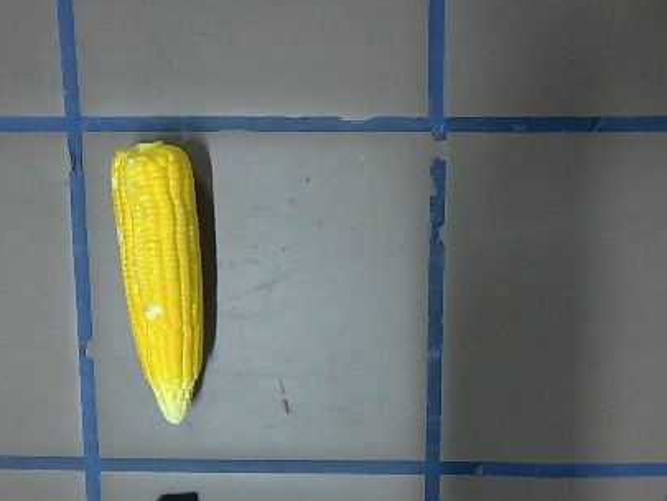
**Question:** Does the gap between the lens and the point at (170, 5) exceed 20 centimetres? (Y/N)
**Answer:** Y

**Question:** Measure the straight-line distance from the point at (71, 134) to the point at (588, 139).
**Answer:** about 33.6 centimetres

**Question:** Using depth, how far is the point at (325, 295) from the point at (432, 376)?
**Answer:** about 9.2 centimetres

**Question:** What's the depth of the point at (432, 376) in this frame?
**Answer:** about 52.0 centimetres

